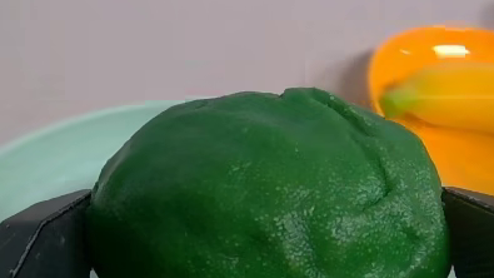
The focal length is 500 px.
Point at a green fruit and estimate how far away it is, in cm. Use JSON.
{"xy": [268, 228], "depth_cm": 7.4}
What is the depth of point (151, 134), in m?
0.092
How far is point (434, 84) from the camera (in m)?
0.233
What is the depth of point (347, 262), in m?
0.075
